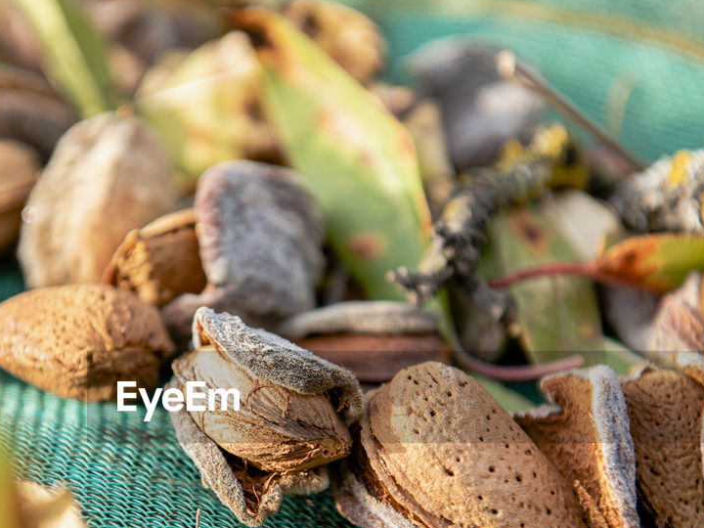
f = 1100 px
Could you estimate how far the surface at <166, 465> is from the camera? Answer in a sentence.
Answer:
The picture puts the surface at <166, 465> at a depth of 15.2 centimetres.
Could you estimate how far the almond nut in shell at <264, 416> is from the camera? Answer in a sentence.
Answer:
The picture puts the almond nut in shell at <264, 416> at a depth of 13.8 centimetres.
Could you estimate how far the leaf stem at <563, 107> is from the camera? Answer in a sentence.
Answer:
The picture puts the leaf stem at <563, 107> at a depth of 18.2 centimetres.
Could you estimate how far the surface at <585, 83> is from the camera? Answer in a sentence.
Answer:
The picture puts the surface at <585, 83> at a depth of 21.8 centimetres.
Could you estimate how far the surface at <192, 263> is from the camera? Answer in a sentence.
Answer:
The picture puts the surface at <192, 263> at a depth of 16.6 centimetres.
